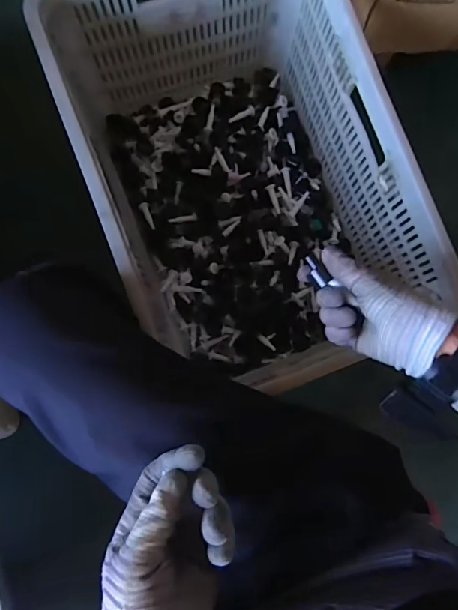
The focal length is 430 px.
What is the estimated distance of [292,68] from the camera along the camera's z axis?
83.3 cm

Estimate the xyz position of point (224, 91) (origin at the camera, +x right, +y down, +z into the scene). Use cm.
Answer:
(-0.7, -43.6, 89.3)

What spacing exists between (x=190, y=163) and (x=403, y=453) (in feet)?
2.660

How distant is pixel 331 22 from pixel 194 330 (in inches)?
21.61

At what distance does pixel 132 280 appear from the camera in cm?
54.6

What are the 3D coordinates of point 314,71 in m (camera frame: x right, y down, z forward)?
(0.149, -0.402, 0.748)

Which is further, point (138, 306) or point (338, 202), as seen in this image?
point (338, 202)

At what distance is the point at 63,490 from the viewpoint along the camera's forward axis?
2.439ft

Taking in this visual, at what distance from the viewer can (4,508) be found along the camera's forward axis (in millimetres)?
673

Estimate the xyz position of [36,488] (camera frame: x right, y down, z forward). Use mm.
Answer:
(-318, 305, 716)

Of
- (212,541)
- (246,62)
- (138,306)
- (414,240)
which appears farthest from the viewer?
(246,62)

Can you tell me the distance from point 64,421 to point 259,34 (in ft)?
2.554

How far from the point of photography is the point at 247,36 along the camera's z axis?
81.2 cm

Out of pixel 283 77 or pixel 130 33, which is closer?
pixel 130 33

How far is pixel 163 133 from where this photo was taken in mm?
874

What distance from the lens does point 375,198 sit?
2.224 feet

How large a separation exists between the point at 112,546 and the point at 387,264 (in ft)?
2.034

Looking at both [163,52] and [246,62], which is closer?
[163,52]

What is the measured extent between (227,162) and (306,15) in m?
0.274

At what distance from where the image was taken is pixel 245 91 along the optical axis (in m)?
0.916

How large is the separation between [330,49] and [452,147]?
713 mm

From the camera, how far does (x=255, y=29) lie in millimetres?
801

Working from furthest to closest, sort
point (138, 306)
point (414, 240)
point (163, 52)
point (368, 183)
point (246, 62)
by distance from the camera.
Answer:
point (246, 62)
point (163, 52)
point (368, 183)
point (414, 240)
point (138, 306)
